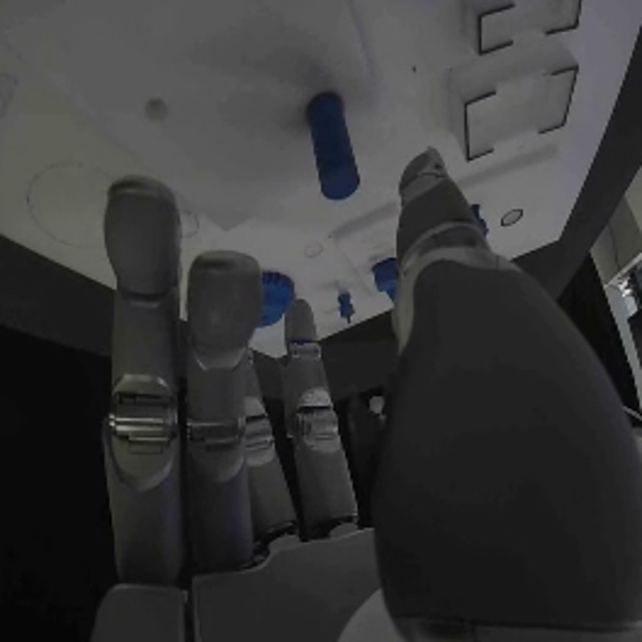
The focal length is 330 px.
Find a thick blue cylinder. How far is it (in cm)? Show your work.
Location: (324, 113)
Edge pixels: (322, 93), (343, 198)
Size in pixels = √((343 − 322)² + (198 − 93)²) = 107 px
Physical size ≈ 4.2 cm
Depth = focal length × physical size ÷ size in pixels = 330 × 4.2 ÷ 107 = 13.0 cm
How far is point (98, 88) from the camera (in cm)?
8.5
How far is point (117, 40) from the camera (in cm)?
7.5
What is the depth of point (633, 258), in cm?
107.2
